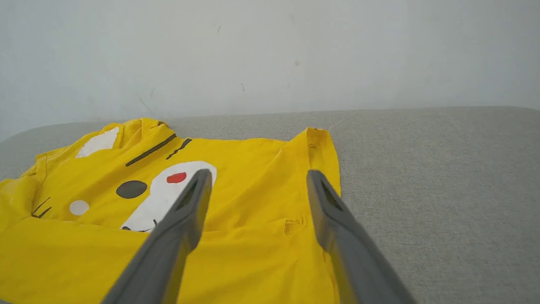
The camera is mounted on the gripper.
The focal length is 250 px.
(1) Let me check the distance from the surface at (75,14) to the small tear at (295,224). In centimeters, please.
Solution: 61.4
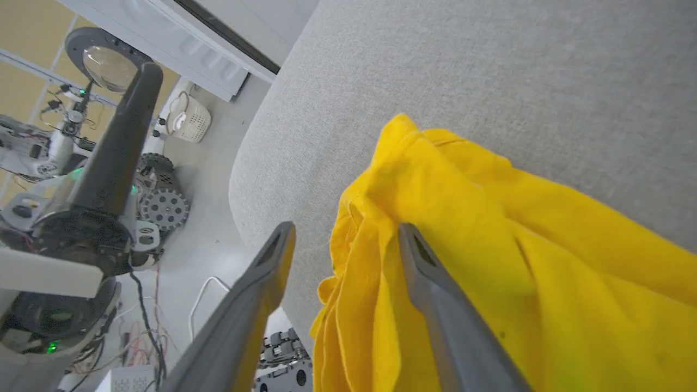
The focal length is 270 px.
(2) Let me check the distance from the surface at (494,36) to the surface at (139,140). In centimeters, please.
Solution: 22.5
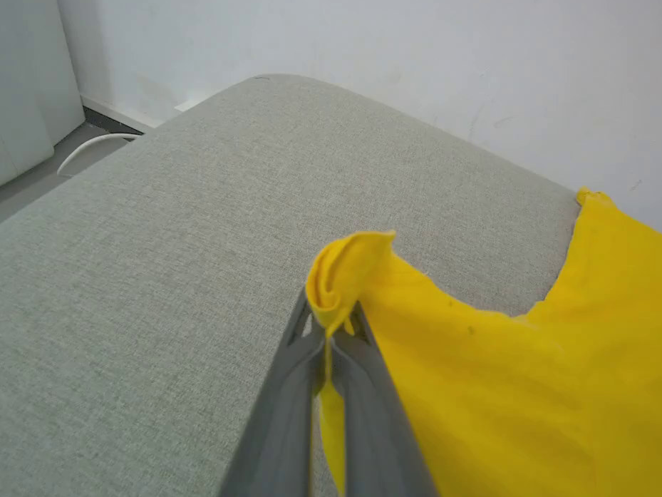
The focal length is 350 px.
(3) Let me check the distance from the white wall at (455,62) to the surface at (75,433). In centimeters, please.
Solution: 57.1
